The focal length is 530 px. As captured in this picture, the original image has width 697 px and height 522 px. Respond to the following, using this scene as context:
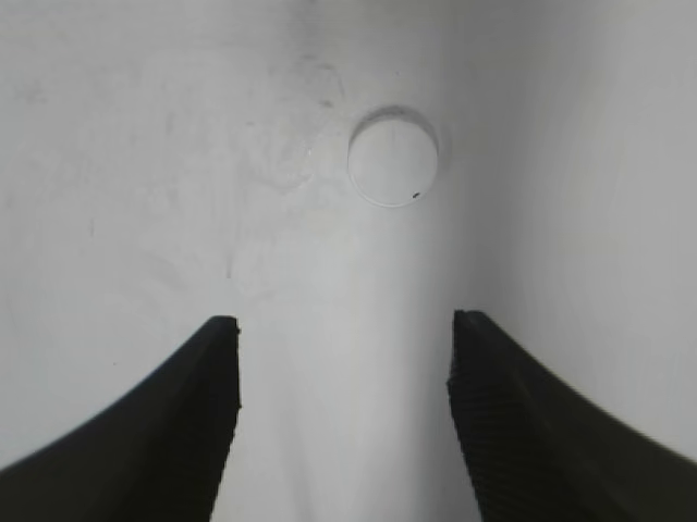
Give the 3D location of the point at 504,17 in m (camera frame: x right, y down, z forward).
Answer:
(0.059, -0.086, 0.207)

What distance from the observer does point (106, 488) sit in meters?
0.061

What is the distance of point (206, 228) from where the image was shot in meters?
0.255

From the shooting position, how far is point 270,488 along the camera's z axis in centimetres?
32.1

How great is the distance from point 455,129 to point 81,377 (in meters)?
0.240

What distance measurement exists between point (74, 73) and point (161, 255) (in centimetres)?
8.9

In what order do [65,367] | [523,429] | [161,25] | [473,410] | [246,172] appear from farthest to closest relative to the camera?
[65,367] → [246,172] → [161,25] → [473,410] → [523,429]

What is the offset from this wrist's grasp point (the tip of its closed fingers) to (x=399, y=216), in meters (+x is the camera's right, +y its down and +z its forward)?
(0.023, -0.037, 0.123)

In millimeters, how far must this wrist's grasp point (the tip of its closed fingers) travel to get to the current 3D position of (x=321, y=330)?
153

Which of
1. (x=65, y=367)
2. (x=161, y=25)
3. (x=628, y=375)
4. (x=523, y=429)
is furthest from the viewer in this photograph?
(x=65, y=367)

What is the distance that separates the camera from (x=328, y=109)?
0.227 m

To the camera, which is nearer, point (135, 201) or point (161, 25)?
point (161, 25)

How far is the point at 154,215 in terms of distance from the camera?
0.254 metres

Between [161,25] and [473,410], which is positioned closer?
[473,410]

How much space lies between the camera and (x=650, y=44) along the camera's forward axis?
0.677ft

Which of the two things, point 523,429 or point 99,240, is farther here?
point 99,240

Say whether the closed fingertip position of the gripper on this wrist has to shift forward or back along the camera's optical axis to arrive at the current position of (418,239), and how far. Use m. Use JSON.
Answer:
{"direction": "forward", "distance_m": 0.127}

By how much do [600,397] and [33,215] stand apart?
0.296m

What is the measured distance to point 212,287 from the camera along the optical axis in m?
0.268

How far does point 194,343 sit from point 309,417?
0.210 m

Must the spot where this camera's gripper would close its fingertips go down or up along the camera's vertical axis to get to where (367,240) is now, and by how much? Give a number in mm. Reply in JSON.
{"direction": "up", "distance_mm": 26}

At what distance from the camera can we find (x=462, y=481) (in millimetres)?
306

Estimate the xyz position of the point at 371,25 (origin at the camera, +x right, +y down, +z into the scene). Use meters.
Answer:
(0.008, -0.085, 0.212)

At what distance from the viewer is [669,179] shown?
0.744 ft

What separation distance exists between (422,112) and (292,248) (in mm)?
87

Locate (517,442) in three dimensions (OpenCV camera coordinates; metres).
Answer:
(0.025, 0.031, 0.082)

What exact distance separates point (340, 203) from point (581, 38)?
4.62 inches
